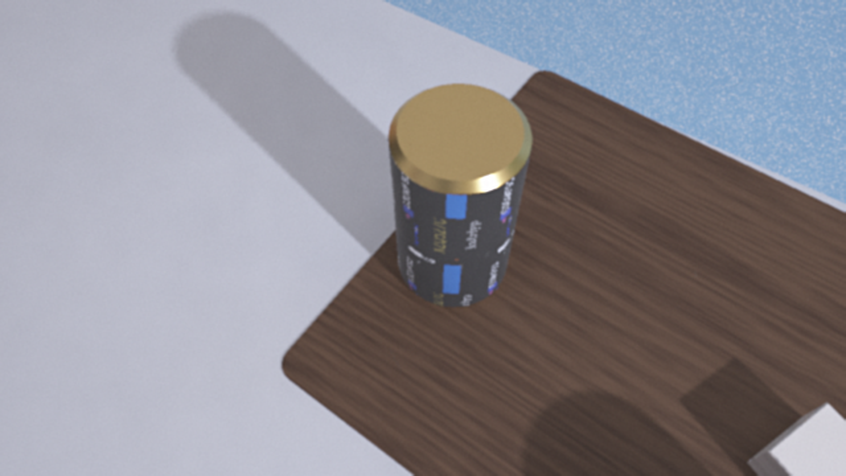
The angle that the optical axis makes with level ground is 58°.
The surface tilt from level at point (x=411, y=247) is 90°.
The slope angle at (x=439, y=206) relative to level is 90°.
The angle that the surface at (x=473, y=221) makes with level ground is 90°.
